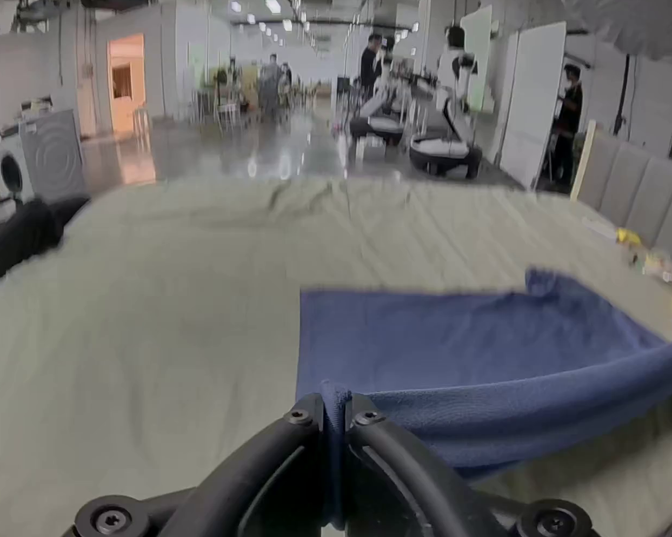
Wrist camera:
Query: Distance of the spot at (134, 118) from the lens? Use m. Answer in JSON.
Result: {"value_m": 4.97}
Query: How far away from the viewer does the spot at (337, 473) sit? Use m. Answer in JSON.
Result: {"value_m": 0.09}
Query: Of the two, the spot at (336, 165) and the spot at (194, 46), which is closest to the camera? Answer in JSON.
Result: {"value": "spot at (336, 165)"}
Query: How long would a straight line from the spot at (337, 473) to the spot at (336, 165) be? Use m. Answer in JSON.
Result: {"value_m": 3.28}
